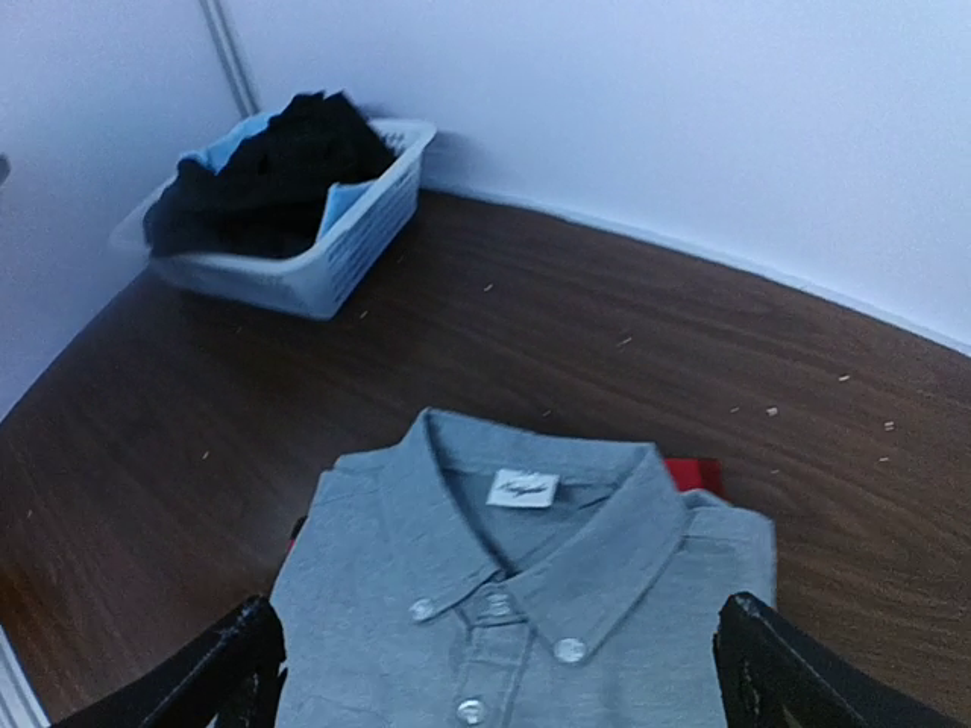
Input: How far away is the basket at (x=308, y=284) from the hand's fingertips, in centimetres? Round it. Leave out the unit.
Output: 39
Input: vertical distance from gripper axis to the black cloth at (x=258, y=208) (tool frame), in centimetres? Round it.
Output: 4 up
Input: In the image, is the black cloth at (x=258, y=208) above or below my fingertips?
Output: above
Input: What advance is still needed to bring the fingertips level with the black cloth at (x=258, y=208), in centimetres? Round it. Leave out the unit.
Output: 39
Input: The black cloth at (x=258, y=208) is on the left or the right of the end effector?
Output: left
